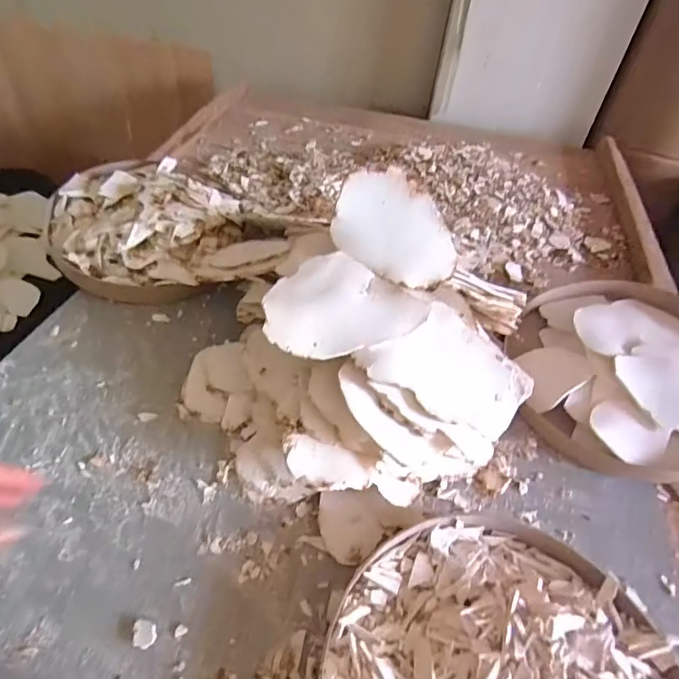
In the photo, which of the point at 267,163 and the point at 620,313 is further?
the point at 267,163

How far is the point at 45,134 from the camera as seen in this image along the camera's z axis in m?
1.568

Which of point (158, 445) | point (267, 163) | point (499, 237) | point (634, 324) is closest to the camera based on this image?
point (158, 445)

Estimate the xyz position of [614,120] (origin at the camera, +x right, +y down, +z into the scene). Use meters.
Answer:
(0.672, -0.537, 1.177)

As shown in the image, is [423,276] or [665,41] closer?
[423,276]

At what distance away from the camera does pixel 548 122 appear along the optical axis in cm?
119.0

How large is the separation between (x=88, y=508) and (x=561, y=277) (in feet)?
2.537

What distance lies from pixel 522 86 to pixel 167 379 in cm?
105.8

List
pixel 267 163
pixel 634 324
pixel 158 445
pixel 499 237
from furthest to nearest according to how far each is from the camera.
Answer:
1. pixel 267 163
2. pixel 499 237
3. pixel 634 324
4. pixel 158 445

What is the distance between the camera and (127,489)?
0.514 metres

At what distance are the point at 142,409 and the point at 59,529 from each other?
155mm

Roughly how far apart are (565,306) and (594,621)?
0.435m

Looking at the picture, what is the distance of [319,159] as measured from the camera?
0.991 m

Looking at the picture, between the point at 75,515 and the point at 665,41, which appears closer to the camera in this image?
the point at 75,515

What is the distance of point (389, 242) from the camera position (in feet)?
1.881

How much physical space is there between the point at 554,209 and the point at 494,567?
696mm

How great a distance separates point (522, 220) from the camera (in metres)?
0.895

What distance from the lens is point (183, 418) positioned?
58.2 cm

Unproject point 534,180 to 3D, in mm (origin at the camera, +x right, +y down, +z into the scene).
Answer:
(402, -327, 992)

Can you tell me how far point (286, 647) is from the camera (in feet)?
1.402

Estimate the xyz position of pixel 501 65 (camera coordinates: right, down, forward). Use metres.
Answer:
(0.376, -0.637, 1.118)

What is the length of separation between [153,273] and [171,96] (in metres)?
0.975

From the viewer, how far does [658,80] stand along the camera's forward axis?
109.7 centimetres
